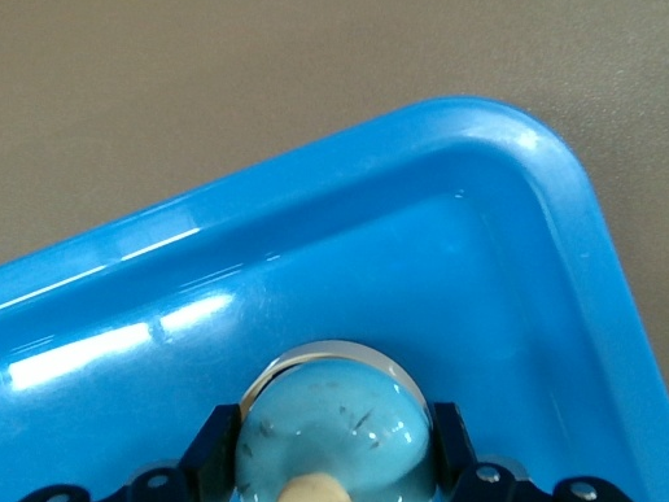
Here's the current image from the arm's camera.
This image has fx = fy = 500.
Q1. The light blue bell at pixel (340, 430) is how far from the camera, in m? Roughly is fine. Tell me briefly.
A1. Along the camera's viewing axis, the light blue bell at pixel (340, 430) is 0.13m out.

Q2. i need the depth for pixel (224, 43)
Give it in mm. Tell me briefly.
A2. Measured from the camera, pixel (224, 43) is 169mm away.

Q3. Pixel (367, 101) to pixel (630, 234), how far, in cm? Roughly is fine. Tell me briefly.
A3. The distance from pixel (367, 101) to pixel (630, 234) is 9cm.

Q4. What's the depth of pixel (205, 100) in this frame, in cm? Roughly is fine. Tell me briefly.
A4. Seen from the camera, pixel (205, 100) lies at a depth of 17cm.

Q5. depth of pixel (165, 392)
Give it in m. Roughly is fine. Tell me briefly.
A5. Measured from the camera, pixel (165, 392) is 0.17m away.

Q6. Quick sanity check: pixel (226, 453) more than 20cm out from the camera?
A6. No

